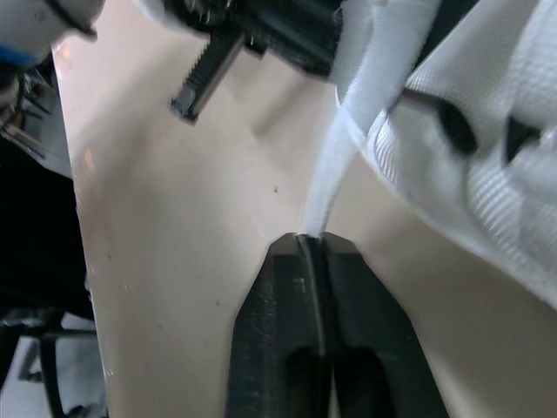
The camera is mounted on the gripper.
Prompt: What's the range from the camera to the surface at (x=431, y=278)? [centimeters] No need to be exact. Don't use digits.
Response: ten centimetres

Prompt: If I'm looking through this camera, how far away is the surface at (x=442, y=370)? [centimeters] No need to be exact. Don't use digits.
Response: nine centimetres

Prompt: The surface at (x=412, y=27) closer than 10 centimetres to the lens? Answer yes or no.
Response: yes

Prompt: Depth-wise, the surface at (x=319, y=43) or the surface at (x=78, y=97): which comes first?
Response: the surface at (x=319, y=43)

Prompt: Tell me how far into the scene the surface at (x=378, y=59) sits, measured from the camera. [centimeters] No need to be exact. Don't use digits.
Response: seven centimetres

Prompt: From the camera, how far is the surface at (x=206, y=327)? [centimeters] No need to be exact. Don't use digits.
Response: thirteen centimetres

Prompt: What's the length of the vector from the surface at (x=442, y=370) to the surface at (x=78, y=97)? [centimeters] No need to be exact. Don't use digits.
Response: thirty-five centimetres

